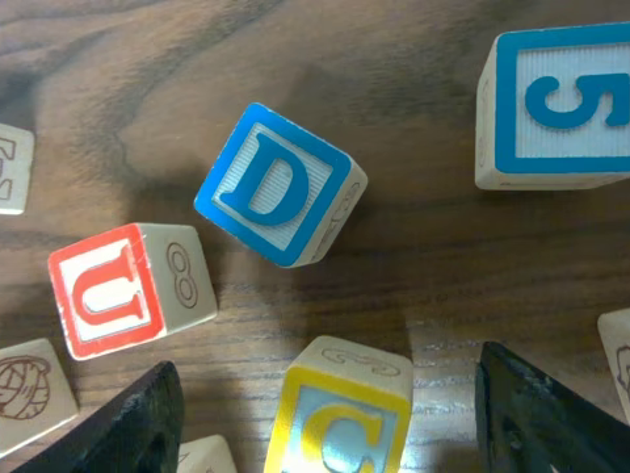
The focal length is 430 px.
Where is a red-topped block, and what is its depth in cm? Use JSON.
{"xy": [133, 289], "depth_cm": 10.8}
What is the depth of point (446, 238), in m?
0.120
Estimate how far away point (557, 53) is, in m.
0.087
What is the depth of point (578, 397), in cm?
6.8
